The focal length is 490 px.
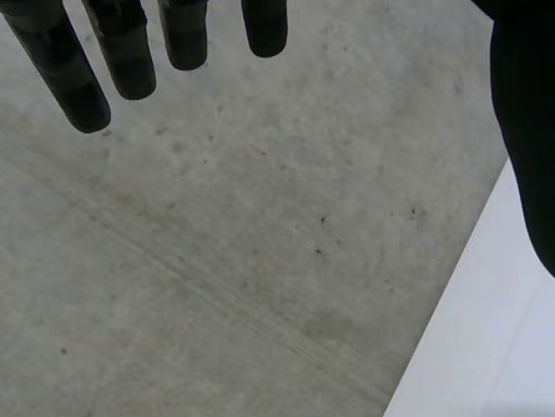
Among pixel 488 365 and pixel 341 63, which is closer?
pixel 488 365

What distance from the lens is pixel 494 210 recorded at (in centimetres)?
58.8

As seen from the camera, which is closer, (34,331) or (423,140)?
(34,331)

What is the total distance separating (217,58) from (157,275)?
280 mm

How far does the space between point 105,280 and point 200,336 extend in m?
0.114

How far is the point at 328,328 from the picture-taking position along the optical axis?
0.536 m

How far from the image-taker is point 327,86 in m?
0.636

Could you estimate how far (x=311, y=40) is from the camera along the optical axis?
654 mm

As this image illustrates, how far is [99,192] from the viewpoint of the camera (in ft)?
1.746

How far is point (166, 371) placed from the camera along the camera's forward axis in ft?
1.599

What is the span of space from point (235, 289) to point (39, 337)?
200mm

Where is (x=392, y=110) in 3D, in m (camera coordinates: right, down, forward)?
(0.149, -0.127, 0.646)

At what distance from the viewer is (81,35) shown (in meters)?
0.587

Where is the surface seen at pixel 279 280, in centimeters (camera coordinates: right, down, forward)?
(0.3, 8.0, 54.3)

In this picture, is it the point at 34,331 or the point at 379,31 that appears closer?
the point at 34,331

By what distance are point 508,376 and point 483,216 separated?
11.37 inches

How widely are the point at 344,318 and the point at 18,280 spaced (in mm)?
345

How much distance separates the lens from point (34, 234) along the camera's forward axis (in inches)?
19.87

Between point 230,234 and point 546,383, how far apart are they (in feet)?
1.118

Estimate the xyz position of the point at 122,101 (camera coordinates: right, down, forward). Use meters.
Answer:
(-0.178, -0.122, 0.571)

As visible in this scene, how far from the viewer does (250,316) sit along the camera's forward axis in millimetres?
523

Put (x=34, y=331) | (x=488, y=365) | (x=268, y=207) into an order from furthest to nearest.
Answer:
(x=268, y=207)
(x=34, y=331)
(x=488, y=365)

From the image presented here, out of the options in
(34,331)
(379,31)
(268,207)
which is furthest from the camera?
(379,31)
